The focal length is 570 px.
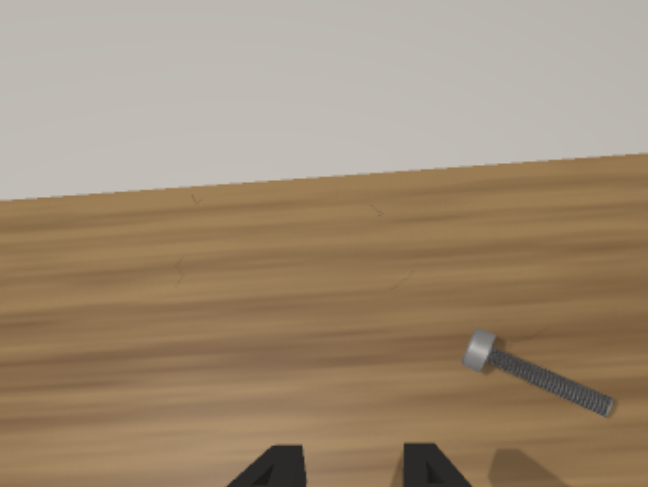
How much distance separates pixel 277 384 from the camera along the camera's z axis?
0.138m

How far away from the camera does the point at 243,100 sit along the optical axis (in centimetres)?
17.4

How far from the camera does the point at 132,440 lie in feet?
0.459

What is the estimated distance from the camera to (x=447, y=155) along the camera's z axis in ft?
0.506

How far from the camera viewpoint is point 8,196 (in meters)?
0.175

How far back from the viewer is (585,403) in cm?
11.7

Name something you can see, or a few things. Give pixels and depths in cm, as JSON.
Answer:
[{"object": "bolt", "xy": [532, 375], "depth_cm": 12.1}]
